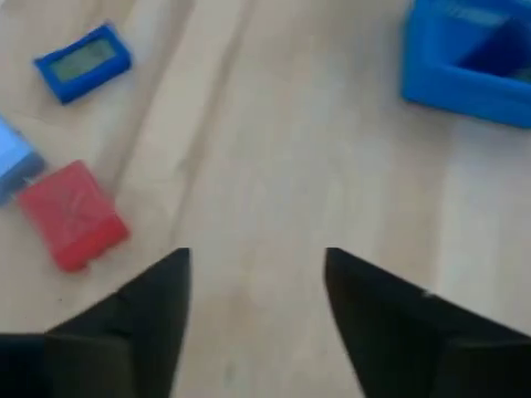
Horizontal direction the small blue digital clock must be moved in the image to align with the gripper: right.
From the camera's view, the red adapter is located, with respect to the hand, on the left.
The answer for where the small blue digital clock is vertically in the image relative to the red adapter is up.
